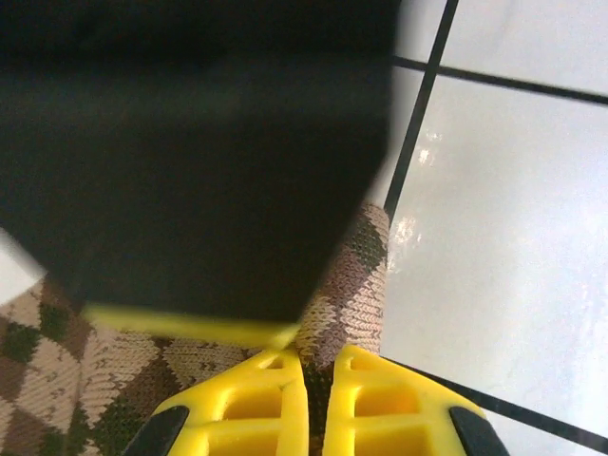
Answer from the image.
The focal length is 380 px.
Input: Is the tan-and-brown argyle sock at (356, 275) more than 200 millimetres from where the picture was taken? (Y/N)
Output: N
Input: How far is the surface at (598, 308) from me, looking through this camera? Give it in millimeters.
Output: 106 millimetres
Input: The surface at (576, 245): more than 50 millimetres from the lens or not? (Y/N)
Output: Y
